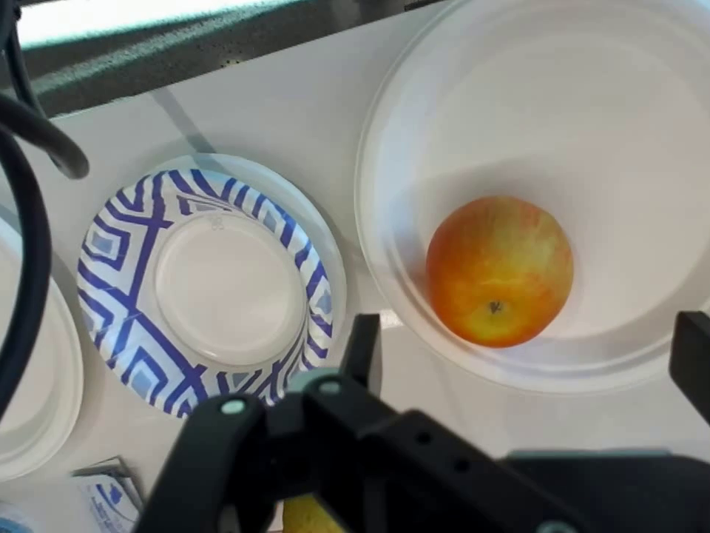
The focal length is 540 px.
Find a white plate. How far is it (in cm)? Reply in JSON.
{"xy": [646, 156], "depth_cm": 28.4}
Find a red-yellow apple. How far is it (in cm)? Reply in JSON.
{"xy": [498, 269], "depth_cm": 25.0}
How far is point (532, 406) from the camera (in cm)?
33.4
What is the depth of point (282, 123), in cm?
30.9
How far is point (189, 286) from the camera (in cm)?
34.3
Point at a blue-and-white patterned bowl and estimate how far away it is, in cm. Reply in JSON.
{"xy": [228, 289], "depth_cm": 34.0}
